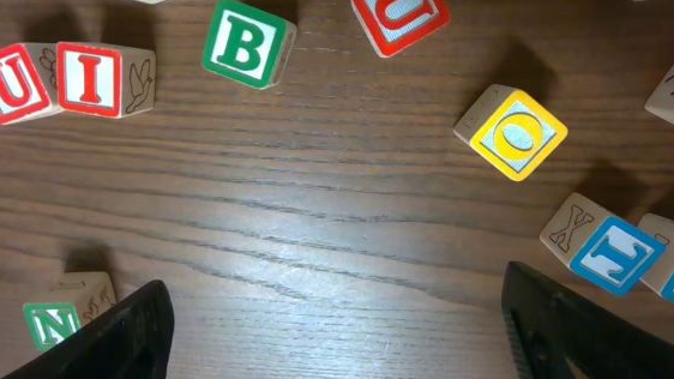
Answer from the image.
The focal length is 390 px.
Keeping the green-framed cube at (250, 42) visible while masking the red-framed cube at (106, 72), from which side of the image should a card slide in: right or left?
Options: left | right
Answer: left
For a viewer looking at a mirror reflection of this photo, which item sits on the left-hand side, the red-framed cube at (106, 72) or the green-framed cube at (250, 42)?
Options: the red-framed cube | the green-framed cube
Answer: the green-framed cube
